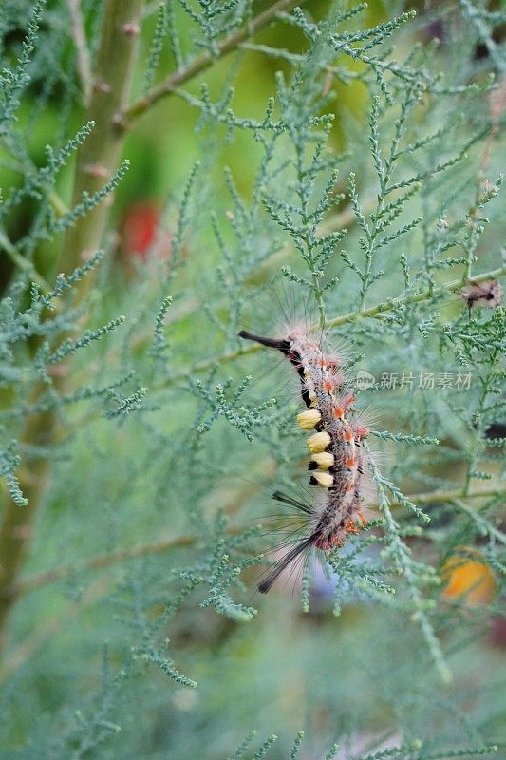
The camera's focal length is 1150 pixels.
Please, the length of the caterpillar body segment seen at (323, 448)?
Approximately 1.1 in.
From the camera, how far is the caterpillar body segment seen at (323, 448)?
Approximately 5.7 in.
